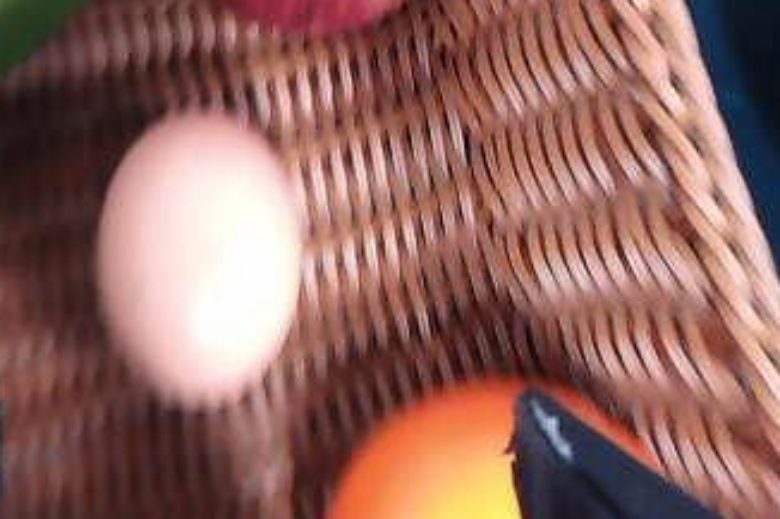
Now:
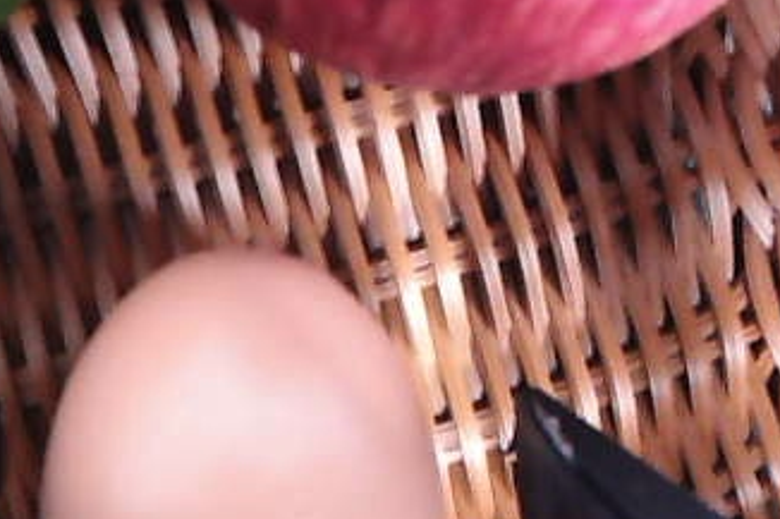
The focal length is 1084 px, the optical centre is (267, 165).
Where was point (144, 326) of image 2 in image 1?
[150, 145]
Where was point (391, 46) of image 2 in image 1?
out of view
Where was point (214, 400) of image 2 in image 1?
[189, 166]
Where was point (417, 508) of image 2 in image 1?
[287, 224]
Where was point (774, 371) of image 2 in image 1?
[497, 217]
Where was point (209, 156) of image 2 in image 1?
[189, 89]
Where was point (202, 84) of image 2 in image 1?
[186, 51]
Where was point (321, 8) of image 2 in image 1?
out of view
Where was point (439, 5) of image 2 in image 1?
out of view
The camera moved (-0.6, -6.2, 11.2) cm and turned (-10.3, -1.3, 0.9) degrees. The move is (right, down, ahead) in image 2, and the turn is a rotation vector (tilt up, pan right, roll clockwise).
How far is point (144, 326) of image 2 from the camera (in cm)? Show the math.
Match in image 1: (150, 145)
Lens distortion: small
With the camera's turn undone = (150, 145) rotated by (10.3, 1.3, -0.9) degrees = (171, -51)
Disparity in y = -51 - 326 = -377 px
Pixels from centre = -51 - 165 = -216 px
Depth = (focal length * move down - pixels from centre * move ahead) / disparity = (1084 * (-6.2) - (-216) * 11.2) / (-377) = (-6720.8 - (-2419.2)) / (-377) = -4301.6 / (-377) = 11.4 cm
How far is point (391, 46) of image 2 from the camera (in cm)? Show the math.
Match in image 1: out of view, so can't triangulate
Estimated depth ~ 8.7 cm
